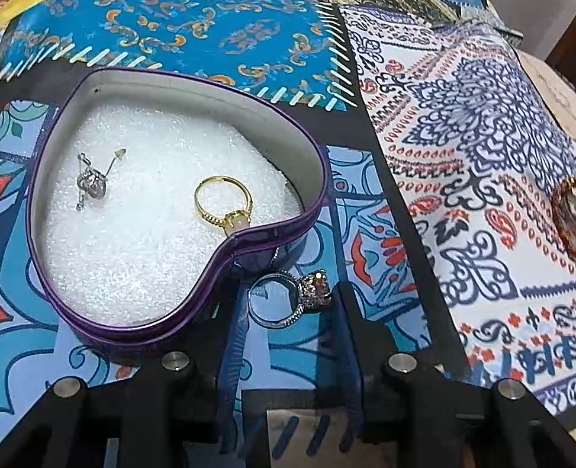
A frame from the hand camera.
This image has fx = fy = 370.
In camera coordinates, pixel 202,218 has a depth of 11cm.
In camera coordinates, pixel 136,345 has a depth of 9cm.
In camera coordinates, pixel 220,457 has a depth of 9cm.
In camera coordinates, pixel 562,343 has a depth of 9cm.
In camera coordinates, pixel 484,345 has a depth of 9cm.
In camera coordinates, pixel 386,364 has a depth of 8cm.
